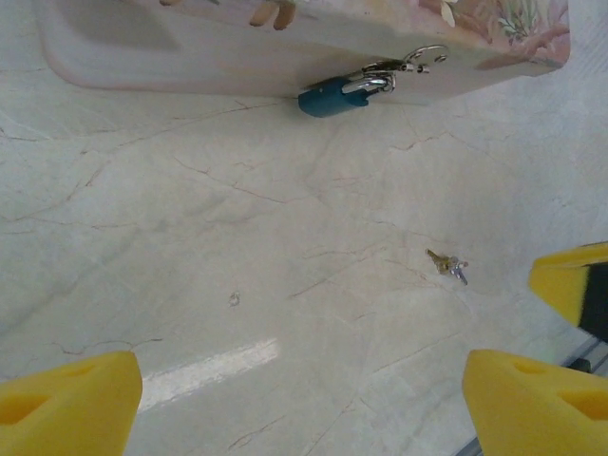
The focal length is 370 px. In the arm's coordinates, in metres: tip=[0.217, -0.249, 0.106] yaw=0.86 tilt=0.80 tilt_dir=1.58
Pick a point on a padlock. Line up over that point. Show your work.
Padlock: pixel (332, 98)
Where the gripper would land: (177, 316)
Offset right in the picture: about 0.059 m
Offset up in the picture: about 0.100 m
Picture right, in the arm's axes = (cos(yaw), sin(yaw)) = (cos(0.86), sin(0.86)) = (0.652, 0.758)
Picture up, in the arm's axes = (-sin(yaw), cos(yaw)) = (-0.758, 0.652)
Move = offset right * picture right + offset up * picture up = 0.059 * (0.652, 0.758) + 0.100 * (-0.758, 0.652) = (-0.037, 0.110) m
Goal = tip + move = (0.217, -0.249) + (-0.037, 0.110) = (0.180, -0.139) m
Length of the move = sqrt((-0.037)^2 + 0.110^2) = 0.116 m
Lined up before the move (within 0.02 m)? 0.116 >= 0.02, so no
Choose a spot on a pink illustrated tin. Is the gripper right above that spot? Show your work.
Pink illustrated tin: pixel (191, 52)
Where the gripper would land: (177, 316)
Offset right in the picture: about -0.014 m, ignoring height (the point only appears right of the landing spot because of the viewpoint)
Offset up in the picture: about 0.093 m
Picture right, in the arm's axes = (cos(yaw), sin(yaw)) = (cos(0.86), sin(0.86)) = (0.652, 0.758)
Picture up, in the arm's axes = (-sin(yaw), cos(yaw)) = (-0.758, 0.652)
Move = offset right * picture right + offset up * picture up = -0.014 * (0.652, 0.758) + 0.093 * (-0.758, 0.652) = (-0.080, 0.050) m
Goal = tip + move = (0.217, -0.249) + (-0.080, 0.050) = (0.137, -0.199) m
Length of the move = sqrt((-0.080)^2 + 0.050^2) = 0.094 m
Lined up (within 0.02 m)? 0.094 >= 0.02, so no
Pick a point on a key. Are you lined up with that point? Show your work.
Key: pixel (446, 265)
Where the gripper would land: (177, 316)
Offset right in the picture: about 0.202 m
Offset up in the picture: about 0.015 m
Picture right, in the arm's axes = (cos(yaw), sin(yaw)) = (cos(0.86), sin(0.86)) = (0.652, 0.758)
Picture up, in the arm's axes = (-sin(yaw), cos(yaw)) = (-0.758, 0.652)
Move = offset right * picture right + offset up * picture up = 0.202 * (0.652, 0.758) + 0.015 * (-0.758, 0.652) = (0.120, 0.163) m
Goal = tip + move = (0.217, -0.249) + (0.120, 0.163) = (0.337, -0.086) m
Length of the move = sqrt(0.120^2 + 0.163^2) = 0.202 m
Lined up (within 0.02 m)? 0.202 >= 0.02, so no
